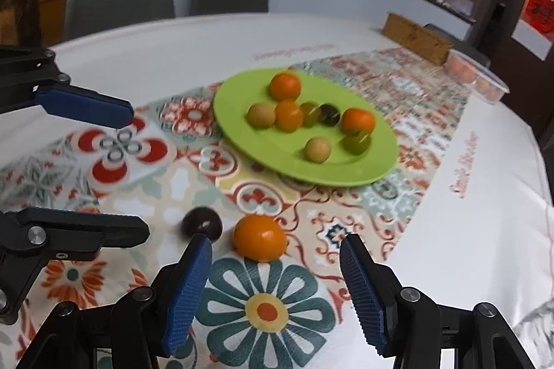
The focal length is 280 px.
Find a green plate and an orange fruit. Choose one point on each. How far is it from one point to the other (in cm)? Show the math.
Green plate: pixel (275, 148), depth ≈ 27.0 cm
Orange fruit: pixel (257, 237), depth ≈ 17.9 cm
Difference across the image ≈ 6.3 cm
Depth difference = 27.0 - 17.9 = 9.1 cm
Total distance = √(difference across the image² + depth difference²) = √(6.3² + 9.1²) = 11.1 cm
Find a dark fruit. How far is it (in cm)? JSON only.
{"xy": [202, 220], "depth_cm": 18.3}
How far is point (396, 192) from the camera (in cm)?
28.0
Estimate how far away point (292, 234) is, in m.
0.215
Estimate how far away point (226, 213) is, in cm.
21.6
